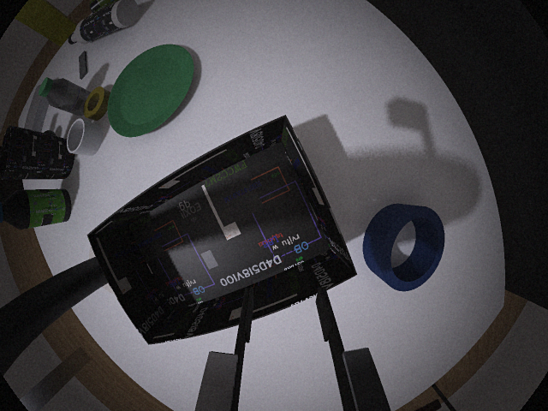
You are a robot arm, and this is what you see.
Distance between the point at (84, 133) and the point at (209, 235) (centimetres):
24.1
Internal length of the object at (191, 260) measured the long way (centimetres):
23.2
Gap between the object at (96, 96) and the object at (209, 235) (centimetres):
18.6
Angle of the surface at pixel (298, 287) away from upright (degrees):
0
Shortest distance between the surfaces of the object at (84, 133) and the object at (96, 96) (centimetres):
0.7
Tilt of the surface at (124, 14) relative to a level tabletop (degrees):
90
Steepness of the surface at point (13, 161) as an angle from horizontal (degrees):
90
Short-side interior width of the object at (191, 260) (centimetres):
13.8
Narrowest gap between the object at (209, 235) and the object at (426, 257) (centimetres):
4.1
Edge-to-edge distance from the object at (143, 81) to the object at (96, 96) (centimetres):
0.7
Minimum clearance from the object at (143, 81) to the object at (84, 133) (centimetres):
2.7
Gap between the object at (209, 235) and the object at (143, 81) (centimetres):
8.8
